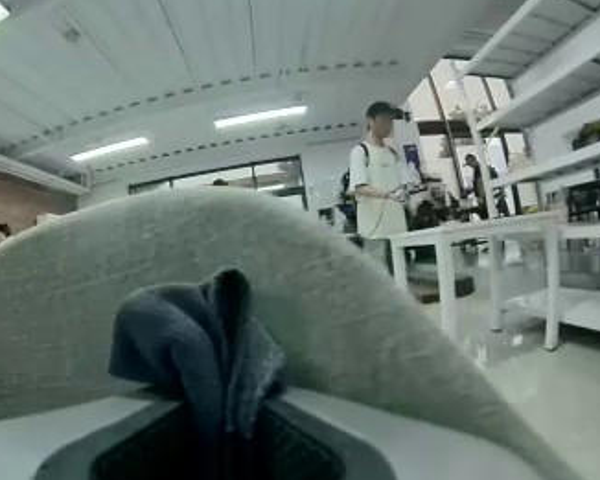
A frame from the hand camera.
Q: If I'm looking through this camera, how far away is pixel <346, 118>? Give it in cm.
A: About 491.6 cm
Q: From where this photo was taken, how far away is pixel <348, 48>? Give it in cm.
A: About 303.0 cm
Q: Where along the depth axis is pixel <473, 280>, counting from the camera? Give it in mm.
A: About 3338 mm
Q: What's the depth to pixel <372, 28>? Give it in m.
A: About 2.706 m
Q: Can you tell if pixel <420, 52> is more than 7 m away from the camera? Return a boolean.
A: False
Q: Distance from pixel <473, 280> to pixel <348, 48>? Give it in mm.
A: About 3098 mm
